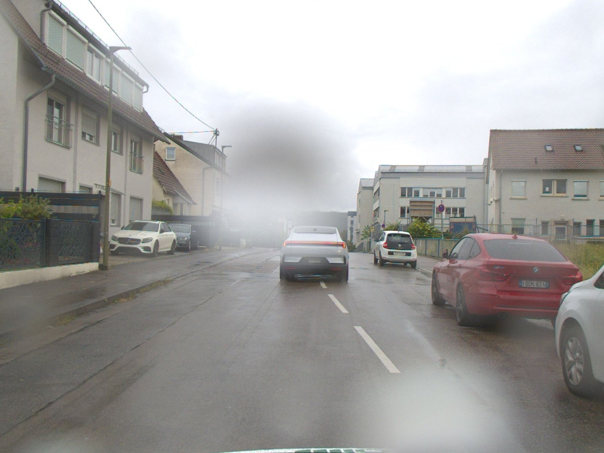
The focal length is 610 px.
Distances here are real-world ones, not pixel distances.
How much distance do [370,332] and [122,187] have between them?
77.9 feet

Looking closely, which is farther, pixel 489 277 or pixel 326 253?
pixel 326 253

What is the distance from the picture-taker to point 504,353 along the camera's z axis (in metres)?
7.88

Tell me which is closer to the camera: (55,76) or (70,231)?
(70,231)

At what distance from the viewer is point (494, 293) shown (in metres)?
9.07

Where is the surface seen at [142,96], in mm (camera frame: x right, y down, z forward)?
(-8729, -6813, 33494)

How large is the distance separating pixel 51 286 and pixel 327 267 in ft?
22.5

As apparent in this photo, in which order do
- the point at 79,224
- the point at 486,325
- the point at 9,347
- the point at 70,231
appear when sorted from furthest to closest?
the point at 70,231 → the point at 79,224 → the point at 486,325 → the point at 9,347

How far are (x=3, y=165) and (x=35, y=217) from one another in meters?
4.61

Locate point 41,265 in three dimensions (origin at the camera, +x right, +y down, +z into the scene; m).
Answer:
(-6.10, 0.88, 14.39)

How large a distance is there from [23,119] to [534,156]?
4310cm

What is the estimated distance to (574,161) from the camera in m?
50.4

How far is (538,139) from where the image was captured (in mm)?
54570

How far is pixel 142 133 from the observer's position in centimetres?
3335

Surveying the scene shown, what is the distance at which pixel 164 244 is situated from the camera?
26472 millimetres

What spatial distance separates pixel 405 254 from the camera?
1065 inches

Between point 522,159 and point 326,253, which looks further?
point 522,159

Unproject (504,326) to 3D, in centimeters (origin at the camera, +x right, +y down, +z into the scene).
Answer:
(313, 147, 936)

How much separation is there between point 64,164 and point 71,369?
18363 mm

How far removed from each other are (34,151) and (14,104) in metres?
1.78

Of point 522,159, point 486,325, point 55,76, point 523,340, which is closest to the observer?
point 523,340

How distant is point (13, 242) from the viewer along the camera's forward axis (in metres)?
15.4

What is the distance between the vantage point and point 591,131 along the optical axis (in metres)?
54.7
